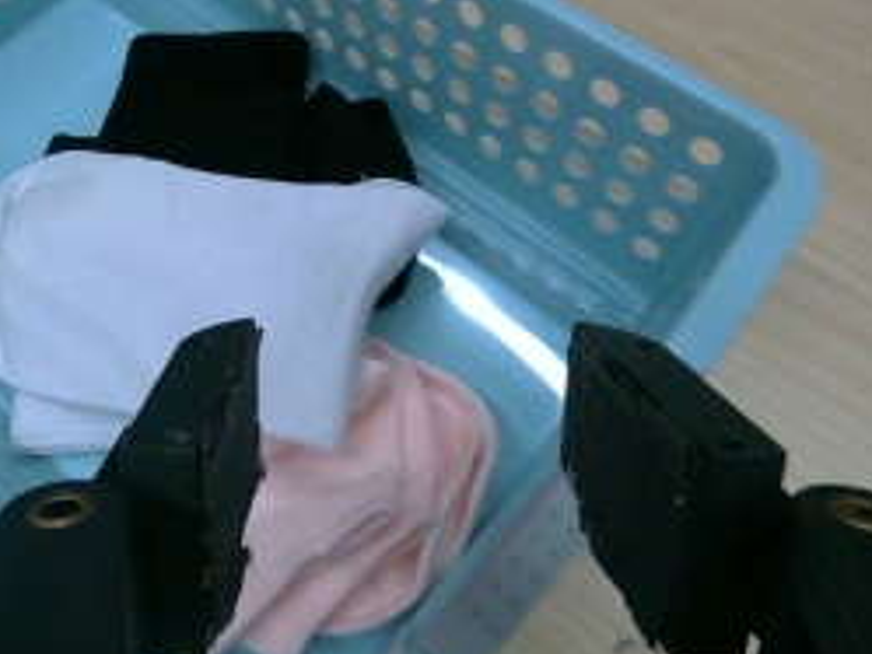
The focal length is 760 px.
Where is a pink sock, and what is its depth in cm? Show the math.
Position in the image: (393, 491)
Edges: (232, 631), (470, 393)
Size in pixels = √((470 − 232)² + (631 − 393)²) = 337 px
Physical size ≈ 9.4 cm
Depth = focal length × physical size ÷ size in pixels = 760 × 9.4 ÷ 337 = 21.2 cm
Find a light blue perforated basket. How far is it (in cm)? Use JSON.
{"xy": [730, 159], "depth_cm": 18.6}
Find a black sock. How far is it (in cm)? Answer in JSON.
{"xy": [239, 96], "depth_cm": 27.3}
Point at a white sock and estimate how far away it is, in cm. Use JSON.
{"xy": [169, 281], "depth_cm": 23.1}
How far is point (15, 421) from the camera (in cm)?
23.7
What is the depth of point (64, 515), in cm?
7.0
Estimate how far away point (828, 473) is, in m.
0.225
